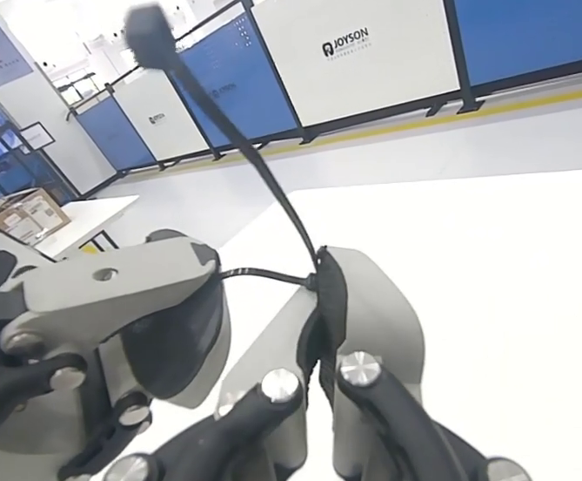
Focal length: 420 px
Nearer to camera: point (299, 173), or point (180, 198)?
point (299, 173)
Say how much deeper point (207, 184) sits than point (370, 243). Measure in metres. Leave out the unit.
2.90
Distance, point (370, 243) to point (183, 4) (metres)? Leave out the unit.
5.74
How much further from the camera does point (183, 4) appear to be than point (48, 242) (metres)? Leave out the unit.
3.73
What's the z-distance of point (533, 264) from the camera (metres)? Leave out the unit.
0.33
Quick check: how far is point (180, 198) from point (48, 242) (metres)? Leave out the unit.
1.90
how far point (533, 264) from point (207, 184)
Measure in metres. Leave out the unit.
3.21
